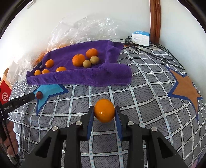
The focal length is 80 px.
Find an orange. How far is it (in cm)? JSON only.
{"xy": [104, 110], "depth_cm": 10.1}
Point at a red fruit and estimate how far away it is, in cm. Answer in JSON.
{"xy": [39, 95], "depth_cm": 16.6}
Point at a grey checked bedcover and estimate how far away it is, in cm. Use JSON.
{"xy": [141, 90], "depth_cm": 14.9}
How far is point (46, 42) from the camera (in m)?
0.37
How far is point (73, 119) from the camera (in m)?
0.13
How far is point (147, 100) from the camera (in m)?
0.13
